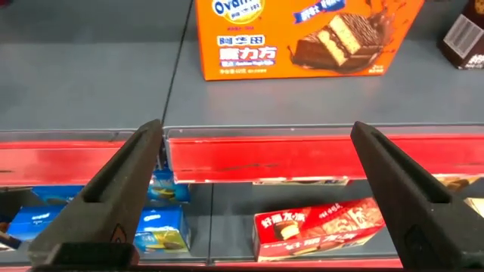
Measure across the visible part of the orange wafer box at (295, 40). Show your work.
True size ~ 17.7 cm
Endpoints: (199, 40), (402, 40)
Apparent size = 402 - 199 = 203 px
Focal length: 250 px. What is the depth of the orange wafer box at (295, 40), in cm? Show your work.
Distance = focal length * true size / apparent size = 250 * 17.7 / 203 = 21.8 cm
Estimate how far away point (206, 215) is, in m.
0.574
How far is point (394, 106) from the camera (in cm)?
21.9
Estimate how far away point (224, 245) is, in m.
0.535
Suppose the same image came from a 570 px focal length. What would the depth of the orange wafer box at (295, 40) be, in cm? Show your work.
Distance = focal length * true size / apparent size = 570 * 17.7 / 203 = 49.7 cm
